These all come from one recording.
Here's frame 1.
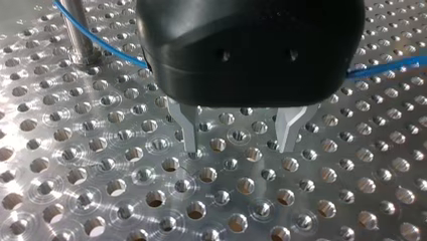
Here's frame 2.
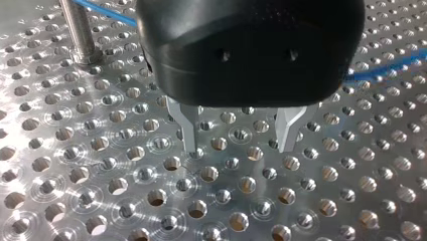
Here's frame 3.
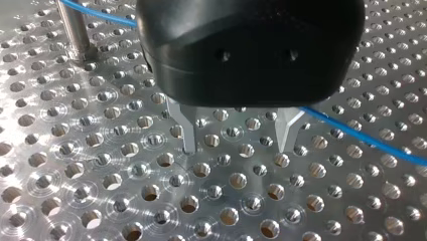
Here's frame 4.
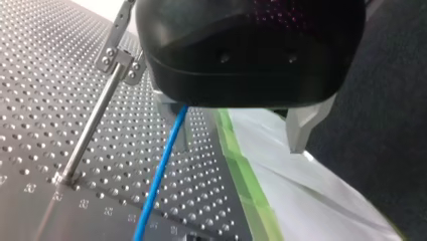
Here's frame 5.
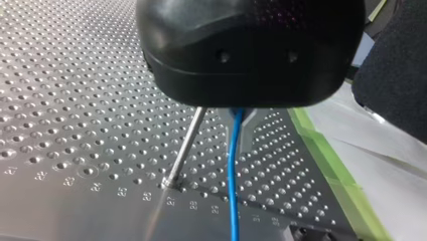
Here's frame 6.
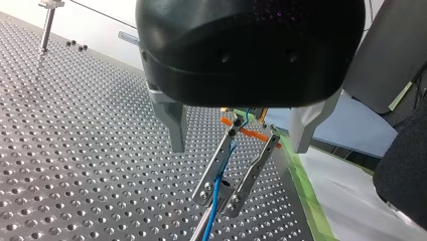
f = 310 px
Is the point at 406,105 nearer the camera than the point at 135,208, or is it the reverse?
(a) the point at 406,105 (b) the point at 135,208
b
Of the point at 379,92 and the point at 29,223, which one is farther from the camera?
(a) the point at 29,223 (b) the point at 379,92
b
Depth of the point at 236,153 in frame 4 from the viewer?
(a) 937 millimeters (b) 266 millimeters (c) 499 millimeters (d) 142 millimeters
c
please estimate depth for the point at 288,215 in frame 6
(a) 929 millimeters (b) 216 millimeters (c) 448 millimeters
c
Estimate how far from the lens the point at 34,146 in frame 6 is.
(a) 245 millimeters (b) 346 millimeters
b
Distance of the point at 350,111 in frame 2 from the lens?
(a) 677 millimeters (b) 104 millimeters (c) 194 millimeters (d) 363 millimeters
c
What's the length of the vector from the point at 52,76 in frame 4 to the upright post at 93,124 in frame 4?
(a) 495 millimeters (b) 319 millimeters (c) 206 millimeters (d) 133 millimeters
c
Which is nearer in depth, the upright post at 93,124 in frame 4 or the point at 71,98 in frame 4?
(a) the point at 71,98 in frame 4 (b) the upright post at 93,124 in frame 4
b
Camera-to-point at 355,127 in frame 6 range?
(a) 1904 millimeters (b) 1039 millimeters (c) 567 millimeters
b
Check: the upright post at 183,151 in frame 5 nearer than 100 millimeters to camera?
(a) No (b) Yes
a
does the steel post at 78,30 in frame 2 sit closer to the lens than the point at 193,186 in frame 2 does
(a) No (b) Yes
a
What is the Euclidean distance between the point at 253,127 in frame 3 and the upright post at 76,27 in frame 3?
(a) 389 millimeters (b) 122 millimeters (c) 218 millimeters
b
